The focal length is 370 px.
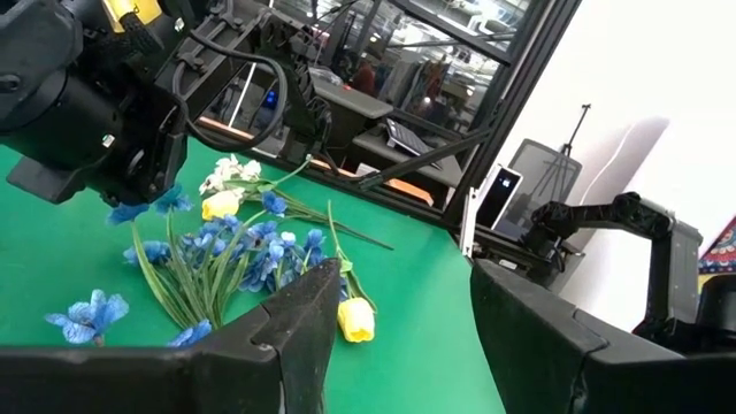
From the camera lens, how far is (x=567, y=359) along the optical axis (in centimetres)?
6.1

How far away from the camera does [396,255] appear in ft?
2.011

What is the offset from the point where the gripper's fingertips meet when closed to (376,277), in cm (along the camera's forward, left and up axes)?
(41.5, 0.3, -7.5)

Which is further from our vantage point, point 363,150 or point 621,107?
point 621,107

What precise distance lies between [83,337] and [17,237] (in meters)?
0.281

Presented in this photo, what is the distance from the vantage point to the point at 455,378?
397 mm

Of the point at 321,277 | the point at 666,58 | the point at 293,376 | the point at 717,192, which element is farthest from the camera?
the point at 666,58

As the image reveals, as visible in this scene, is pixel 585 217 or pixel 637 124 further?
pixel 637 124

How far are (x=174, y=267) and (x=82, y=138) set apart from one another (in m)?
0.146

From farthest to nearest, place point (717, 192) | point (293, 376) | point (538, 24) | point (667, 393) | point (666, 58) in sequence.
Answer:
1. point (666, 58)
2. point (717, 192)
3. point (538, 24)
4. point (293, 376)
5. point (667, 393)

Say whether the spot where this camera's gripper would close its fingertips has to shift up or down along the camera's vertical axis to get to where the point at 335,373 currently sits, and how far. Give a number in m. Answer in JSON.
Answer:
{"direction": "down", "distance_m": 0.127}

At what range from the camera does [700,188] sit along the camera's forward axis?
2.584 meters

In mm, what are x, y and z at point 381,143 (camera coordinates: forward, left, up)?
(1138, -31, 207)

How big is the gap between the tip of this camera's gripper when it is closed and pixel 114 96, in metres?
0.229

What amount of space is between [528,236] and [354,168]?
50.9cm

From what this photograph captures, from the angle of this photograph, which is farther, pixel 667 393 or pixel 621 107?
pixel 621 107

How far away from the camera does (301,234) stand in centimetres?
54.1

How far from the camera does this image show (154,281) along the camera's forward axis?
12.49 inches

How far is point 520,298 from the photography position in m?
0.079

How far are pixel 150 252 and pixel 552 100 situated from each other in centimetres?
359.4

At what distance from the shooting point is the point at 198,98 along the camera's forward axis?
29.6 centimetres

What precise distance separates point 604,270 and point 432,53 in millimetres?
2494

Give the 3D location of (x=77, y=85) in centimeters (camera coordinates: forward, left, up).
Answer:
(20.1, 16.0, 6.9)

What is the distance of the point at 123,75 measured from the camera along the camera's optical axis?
22.7 cm

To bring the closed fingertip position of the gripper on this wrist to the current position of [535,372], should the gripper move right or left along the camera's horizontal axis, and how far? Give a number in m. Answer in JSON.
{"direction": "right", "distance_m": 0.022}

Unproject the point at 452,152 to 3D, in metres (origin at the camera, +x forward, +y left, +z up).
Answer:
(0.804, -0.176, 0.127)

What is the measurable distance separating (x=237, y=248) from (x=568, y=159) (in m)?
3.302
